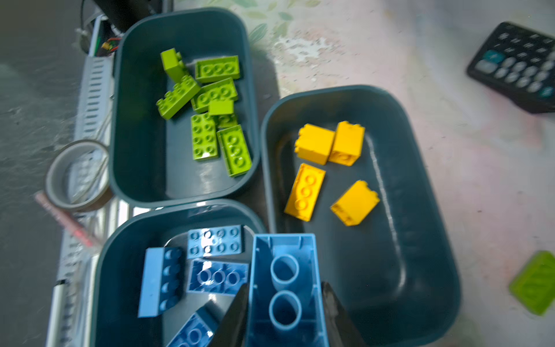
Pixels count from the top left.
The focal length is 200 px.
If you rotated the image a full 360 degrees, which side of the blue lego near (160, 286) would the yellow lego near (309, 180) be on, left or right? right
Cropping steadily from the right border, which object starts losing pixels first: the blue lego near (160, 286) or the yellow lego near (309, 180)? the yellow lego
